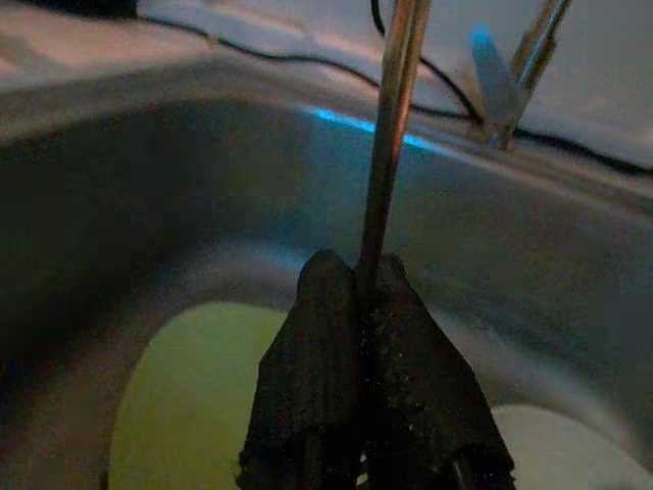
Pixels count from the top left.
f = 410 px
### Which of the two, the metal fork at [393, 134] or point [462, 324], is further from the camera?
point [462, 324]

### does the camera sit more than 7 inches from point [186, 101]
yes

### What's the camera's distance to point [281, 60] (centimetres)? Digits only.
42.0

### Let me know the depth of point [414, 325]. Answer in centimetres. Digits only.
6.8

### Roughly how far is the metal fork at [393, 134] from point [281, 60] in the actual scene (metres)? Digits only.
0.397

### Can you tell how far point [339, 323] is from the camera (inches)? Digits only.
2.6

